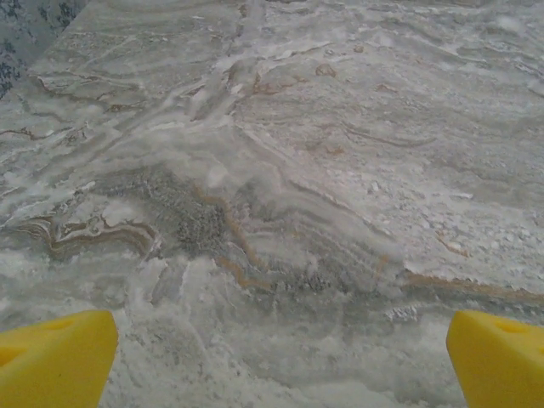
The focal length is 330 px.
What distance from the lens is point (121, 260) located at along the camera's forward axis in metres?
0.158

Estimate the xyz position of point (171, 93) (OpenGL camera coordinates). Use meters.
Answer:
(-0.072, 0.077, -0.229)

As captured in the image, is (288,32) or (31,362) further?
(288,32)

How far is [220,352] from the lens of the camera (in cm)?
13.0

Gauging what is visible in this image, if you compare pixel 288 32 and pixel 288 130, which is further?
pixel 288 32

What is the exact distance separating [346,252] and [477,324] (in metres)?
0.071

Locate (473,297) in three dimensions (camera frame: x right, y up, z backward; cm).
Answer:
(7.9, -3.7, -13.3)

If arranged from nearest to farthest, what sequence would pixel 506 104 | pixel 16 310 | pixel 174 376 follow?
1. pixel 174 376
2. pixel 16 310
3. pixel 506 104

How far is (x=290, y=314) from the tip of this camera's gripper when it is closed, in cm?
4.4

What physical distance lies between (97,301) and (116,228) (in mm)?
38

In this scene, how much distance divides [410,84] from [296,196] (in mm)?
112

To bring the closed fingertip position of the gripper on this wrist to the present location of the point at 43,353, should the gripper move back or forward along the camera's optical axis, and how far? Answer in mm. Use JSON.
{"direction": "back", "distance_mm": 26}

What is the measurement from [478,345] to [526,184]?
11.6cm

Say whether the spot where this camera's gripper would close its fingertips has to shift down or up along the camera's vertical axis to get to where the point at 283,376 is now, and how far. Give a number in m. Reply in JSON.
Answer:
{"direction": "down", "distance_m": 0.029}

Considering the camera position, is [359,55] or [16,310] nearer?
[16,310]

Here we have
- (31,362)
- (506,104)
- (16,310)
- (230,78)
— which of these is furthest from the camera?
(230,78)

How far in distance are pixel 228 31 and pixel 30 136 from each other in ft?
0.537

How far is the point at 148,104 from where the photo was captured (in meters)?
0.225

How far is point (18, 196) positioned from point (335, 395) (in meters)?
0.196

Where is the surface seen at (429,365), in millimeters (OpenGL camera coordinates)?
(56, -59, -120)

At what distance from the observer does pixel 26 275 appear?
0.518ft

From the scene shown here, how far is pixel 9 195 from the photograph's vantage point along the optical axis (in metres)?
0.189

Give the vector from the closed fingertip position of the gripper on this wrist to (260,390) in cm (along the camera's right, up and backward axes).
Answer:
(-0.7, -3.3, -2.8)

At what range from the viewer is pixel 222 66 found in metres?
0.240

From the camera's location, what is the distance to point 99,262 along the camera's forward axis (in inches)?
6.24

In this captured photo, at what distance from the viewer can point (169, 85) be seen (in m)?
0.234

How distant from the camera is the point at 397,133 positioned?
0.187 meters
